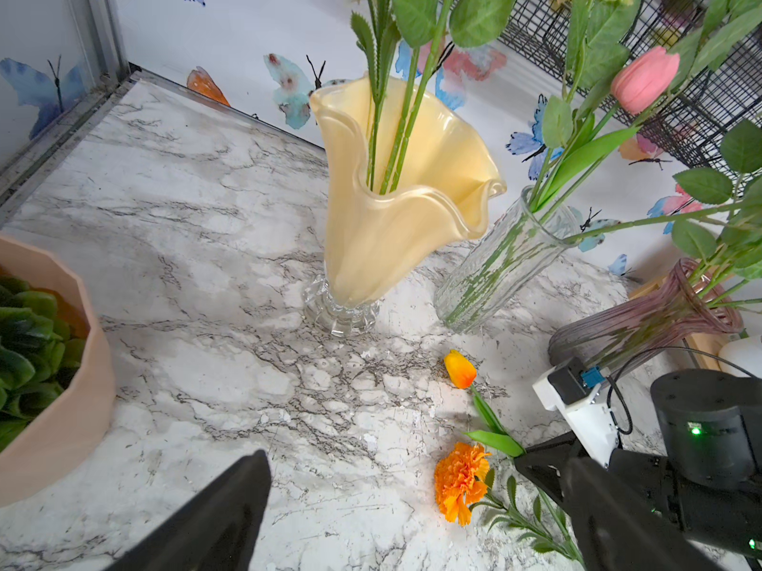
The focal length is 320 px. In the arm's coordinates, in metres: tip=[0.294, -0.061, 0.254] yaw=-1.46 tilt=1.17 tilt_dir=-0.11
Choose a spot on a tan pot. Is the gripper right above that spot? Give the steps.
Tan pot: pixel (61, 437)
Going straight down, the gripper lands at: (288, 523)
Offset right in the image ~ -0.142 m
Offset up in the image ~ 0.031 m
Image right, in the arm's axes = (cos(yaw), sin(yaw)) = (cos(-1.46), sin(-1.46)) = (0.111, -0.994)
Image up, in the arm's axes = (-sin(yaw), cos(yaw)) = (0.994, 0.111)
Move = offset right * image right + offset up * image up = -0.142 * (0.111, -0.994) + 0.031 * (0.994, 0.111) = (0.015, 0.145) m
Target = tip + move = (0.294, -0.061) + (0.015, 0.145) = (0.309, 0.084) m
Distance to move = sqrt(0.015**2 + 0.145**2) = 0.146 m
Lined up (within 0.02 m)? 0.146 >= 0.02, so no
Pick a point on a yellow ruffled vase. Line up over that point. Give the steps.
Yellow ruffled vase: pixel (385, 231)
Going straight down, the gripper lands at: (288, 523)
Offset right in the image ~ 0.001 m
Offset up in the image ~ 0.142 m
Image right, in the arm's axes = (cos(yaw), sin(yaw)) = (cos(-1.46), sin(-1.46)) = (0.111, -0.994)
Image up, in the arm's axes = (-sin(yaw), cos(yaw)) = (0.994, 0.111)
Move = offset right * image right + offset up * image up = 0.001 * (0.111, -0.994) + 0.142 * (0.994, 0.111) = (0.141, 0.015) m
Target = tip + move = (0.294, -0.061) + (0.141, 0.015) = (0.435, -0.046) m
Distance to move = sqrt(0.141**2 + 0.015**2) = 0.142 m
Lined up already (within 0.02 m)? 0.142 >= 0.02, so no
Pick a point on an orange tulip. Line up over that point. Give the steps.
Orange tulip: pixel (461, 369)
Going straight down, the gripper lands at: (288, 523)
Offset right in the image ~ 0.165 m
Offset up in the image ~ 0.147 m
Image right, in the arm's axes = (cos(yaw), sin(yaw)) = (cos(-1.46), sin(-1.46)) = (0.111, -0.994)
Image up, in the arm's axes = (-sin(yaw), cos(yaw)) = (0.994, 0.111)
Move = offset right * image right + offset up * image up = 0.165 * (0.111, -0.994) + 0.147 * (0.994, 0.111) = (0.164, -0.148) m
Target = tip + move = (0.294, -0.061) + (0.164, -0.148) = (0.458, -0.209) m
Distance to move = sqrt(0.164**2 + (-0.148)**2) = 0.221 m
Lined up already (within 0.02 m)? 0.221 >= 0.02, so no
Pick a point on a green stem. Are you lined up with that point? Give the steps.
Green stem: pixel (388, 171)
Going straight down, the gripper lands at: (288, 523)
Offset right in the image ~ 0.001 m
Offset up in the image ~ 0.209 m
Image right, in the arm's axes = (cos(yaw), sin(yaw)) = (cos(-1.46), sin(-1.46)) = (0.111, -0.994)
Image up, in the arm's axes = (-sin(yaw), cos(yaw)) = (0.994, 0.111)
Move = offset right * image right + offset up * image up = 0.001 * (0.111, -0.994) + 0.209 * (0.994, 0.111) = (0.208, 0.022) m
Target = tip + move = (0.294, -0.061) + (0.208, 0.022) = (0.502, -0.039) m
Distance to move = sqrt(0.208**2 + 0.022**2) = 0.209 m
Lined up (within 0.02 m)? 0.209 >= 0.02, so no
